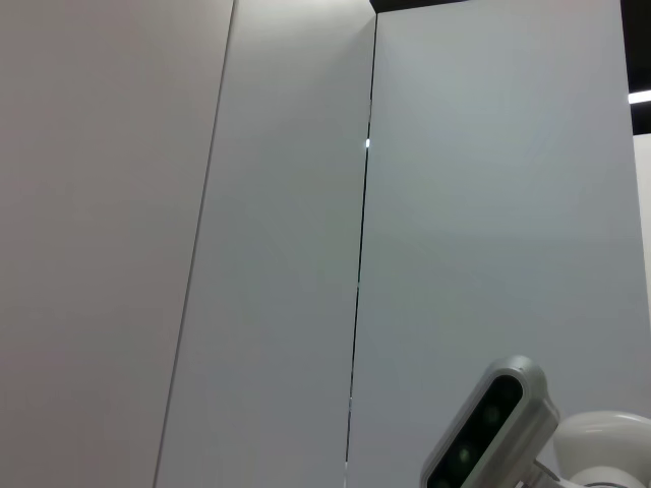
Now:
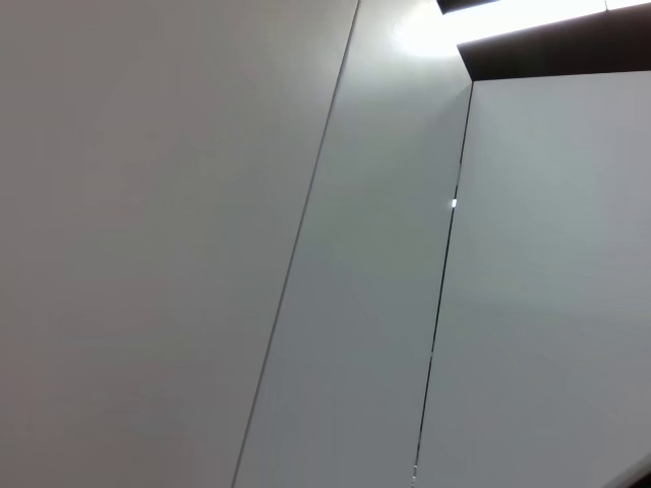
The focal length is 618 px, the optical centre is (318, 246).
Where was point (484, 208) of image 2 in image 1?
[397, 144]
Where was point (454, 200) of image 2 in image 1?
[367, 140]
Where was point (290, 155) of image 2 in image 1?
[186, 103]
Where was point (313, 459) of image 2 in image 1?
[243, 409]
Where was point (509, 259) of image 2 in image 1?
[424, 193]
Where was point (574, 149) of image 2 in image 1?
[479, 78]
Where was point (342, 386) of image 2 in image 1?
[267, 335]
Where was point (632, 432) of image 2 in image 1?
[547, 346]
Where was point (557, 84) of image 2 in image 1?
[460, 12]
